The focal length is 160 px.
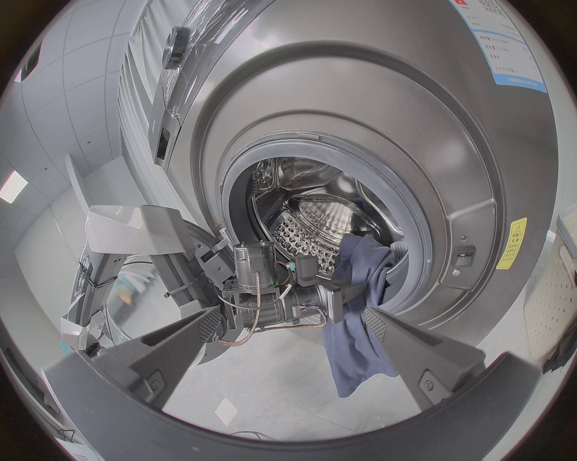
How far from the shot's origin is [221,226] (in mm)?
323

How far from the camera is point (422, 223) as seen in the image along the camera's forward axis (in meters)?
0.10

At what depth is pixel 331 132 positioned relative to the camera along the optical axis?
0.356 feet

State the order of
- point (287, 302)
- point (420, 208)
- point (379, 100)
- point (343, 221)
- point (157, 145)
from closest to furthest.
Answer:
point (379, 100) < point (420, 208) < point (287, 302) < point (157, 145) < point (343, 221)

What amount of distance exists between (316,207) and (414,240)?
427 mm

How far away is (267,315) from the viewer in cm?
18.4

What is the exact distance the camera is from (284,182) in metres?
0.53

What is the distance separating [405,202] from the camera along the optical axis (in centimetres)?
10.5

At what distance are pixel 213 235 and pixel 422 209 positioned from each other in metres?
0.37

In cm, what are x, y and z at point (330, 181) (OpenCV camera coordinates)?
(12.0, -14.0, 42.9)

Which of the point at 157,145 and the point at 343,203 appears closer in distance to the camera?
the point at 157,145

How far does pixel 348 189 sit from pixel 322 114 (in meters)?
0.34

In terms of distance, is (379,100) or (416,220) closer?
(379,100)

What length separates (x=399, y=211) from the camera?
11.0cm

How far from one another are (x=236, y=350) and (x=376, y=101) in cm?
90.4

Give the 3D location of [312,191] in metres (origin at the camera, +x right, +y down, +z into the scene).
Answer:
(0.075, -0.124, 0.491)

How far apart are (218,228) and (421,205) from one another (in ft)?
1.18

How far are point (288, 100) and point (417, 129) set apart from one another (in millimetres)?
101

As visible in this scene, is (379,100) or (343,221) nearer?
(379,100)

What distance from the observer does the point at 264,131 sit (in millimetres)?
138

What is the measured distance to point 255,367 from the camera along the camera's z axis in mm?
503

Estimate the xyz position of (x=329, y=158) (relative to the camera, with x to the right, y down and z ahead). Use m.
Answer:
(0.033, -0.058, 0.118)

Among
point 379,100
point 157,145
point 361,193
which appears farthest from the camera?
point 361,193
